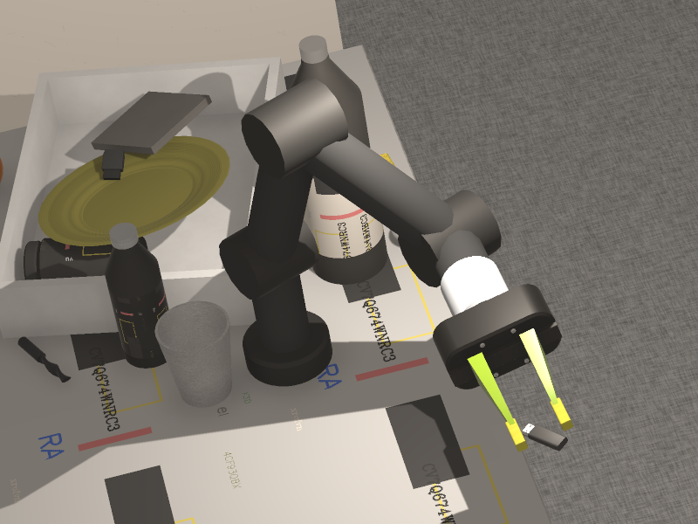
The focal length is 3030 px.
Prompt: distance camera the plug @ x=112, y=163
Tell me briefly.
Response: The plug @ x=112, y=163 sits about 3.58 m away.

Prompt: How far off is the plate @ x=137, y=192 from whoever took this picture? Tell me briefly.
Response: Maybe 3.54 m.

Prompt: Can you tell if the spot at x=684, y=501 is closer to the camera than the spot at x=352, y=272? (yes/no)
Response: No

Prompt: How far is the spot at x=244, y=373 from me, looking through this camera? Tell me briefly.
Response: Roughly 3.37 m.

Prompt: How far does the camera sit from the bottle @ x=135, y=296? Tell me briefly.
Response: The camera is 3.33 m from the bottle @ x=135, y=296.

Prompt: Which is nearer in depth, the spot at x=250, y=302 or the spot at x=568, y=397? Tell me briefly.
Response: It's the spot at x=250, y=302.

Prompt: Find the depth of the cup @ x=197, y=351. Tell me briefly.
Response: I'd say 3.27 m.

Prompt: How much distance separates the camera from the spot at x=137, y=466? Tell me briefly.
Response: 3.28 m.

